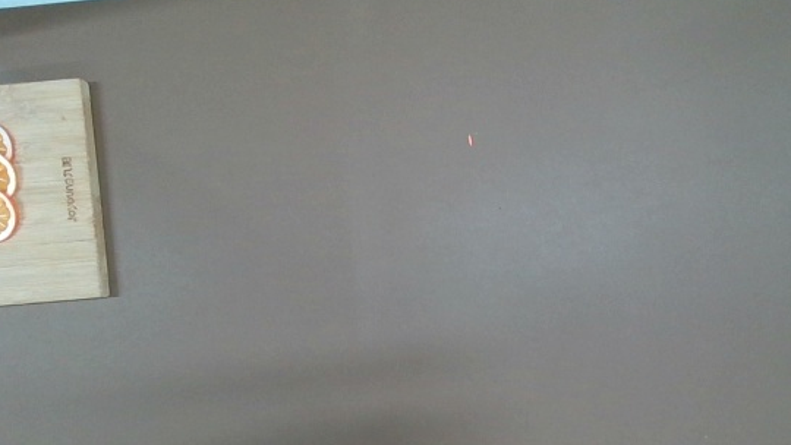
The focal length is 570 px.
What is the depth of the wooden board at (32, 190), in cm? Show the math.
Actual size ≈ 23.4 cm
Opposite edges: (24, 84), (41, 300)
Apparent size = √((41 − 24)² + (300 − 84)²) = 217 px
Depth = focal length × actual size ÷ apparent size = 570 × 23.4 ÷ 217 = 61.5 cm
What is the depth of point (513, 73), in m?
0.607
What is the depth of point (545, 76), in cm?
60.6
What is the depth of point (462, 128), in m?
0.611
